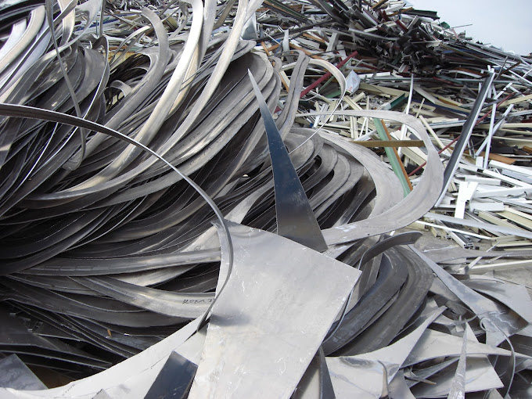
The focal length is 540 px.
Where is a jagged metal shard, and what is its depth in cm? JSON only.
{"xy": [289, 188], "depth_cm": 158.8}
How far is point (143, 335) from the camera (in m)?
1.799
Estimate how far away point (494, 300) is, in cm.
194.1
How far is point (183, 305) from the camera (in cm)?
171.3
